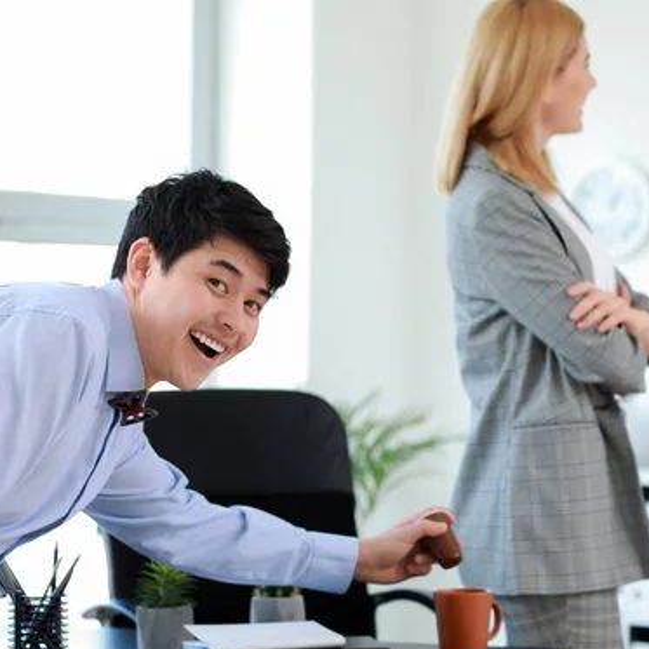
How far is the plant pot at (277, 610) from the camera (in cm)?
236.7
